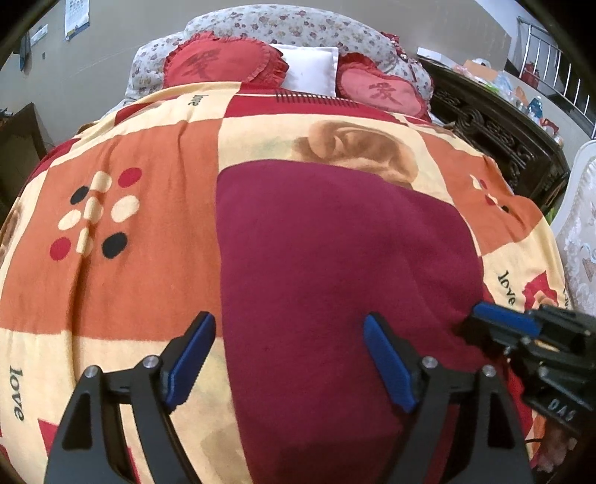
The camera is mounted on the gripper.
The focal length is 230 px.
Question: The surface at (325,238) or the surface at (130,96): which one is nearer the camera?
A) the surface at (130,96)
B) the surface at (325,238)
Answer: B

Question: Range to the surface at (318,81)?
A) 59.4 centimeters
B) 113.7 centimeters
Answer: A

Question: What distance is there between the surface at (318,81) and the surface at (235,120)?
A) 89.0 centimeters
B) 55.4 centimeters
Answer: B

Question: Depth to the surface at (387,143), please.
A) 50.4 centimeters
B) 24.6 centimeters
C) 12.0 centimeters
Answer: B

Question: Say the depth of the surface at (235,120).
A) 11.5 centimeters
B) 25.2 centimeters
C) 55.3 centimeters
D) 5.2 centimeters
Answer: B

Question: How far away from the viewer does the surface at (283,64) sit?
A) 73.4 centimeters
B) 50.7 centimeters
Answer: B

